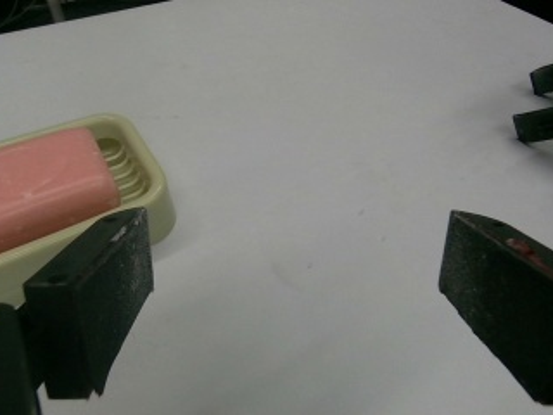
Question: Taking depth into account, what's the distance between the spot at pixel (23, 87) and the cream soap dish @ (158, 185) in centimeters? Return JSON.
Answer: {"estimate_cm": 18.1}

Question: Along the viewing direction, how far away is the spot at pixel (23, 106) in centimeters? Return JSON.
Answer: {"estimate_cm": 26.9}

Question: Which has the larger distance to the camera, the cream soap dish @ (158, 185) or the spot at pixel (161, 102)? Return JSON.
Answer: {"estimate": "spot at pixel (161, 102)"}

Question: What distance is there between the spot at pixel (344, 89) and the spot at pixel (220, 398) in centimeters? Return JSON.
Answer: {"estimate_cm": 26.1}

Question: Judge whether the spot at pixel (23, 87) lies more than 10 centimeters away from the camera. Return JSON.
Answer: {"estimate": true}

Question: Compute the depth of the spot at pixel (521, 153) in camera coordinates. Answer in centimeters. Return JSON.
Answer: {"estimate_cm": 29.8}

Question: the camera and the spot at pixel (220, 398) less than 10 centimeters apart? Return JSON.
Answer: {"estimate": false}

Question: Estimate the camera's range to the spot at pixel (344, 89). Answer in centimeters. Return JSON.
Answer: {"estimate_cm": 32.6}

